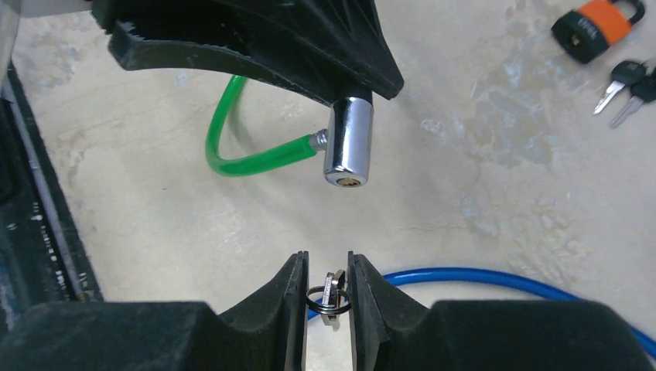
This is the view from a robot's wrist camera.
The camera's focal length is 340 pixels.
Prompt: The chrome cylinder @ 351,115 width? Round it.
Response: 2cm

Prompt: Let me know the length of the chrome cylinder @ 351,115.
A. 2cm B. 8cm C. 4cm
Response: C.

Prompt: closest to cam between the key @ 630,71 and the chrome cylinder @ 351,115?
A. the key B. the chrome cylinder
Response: B.

